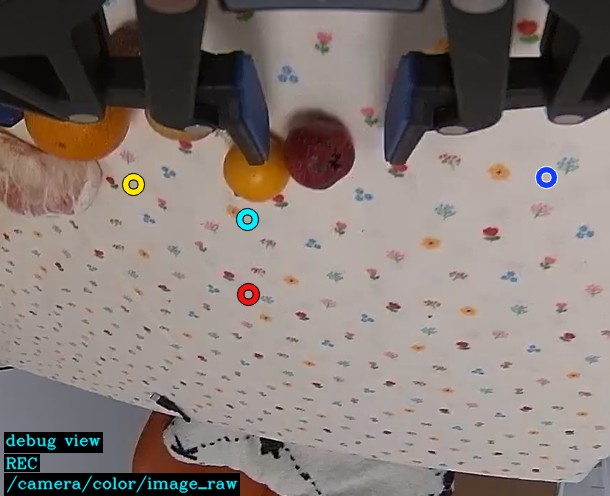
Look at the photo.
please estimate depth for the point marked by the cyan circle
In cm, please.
roughly 24.1 cm
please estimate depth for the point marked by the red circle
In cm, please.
roughly 29.0 cm
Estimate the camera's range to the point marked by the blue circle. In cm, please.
roughly 17.1 cm
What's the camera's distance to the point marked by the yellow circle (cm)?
roughly 24.6 cm
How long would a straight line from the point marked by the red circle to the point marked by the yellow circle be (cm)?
roughly 8.9 cm
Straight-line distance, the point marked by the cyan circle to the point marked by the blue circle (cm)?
roughly 13.2 cm
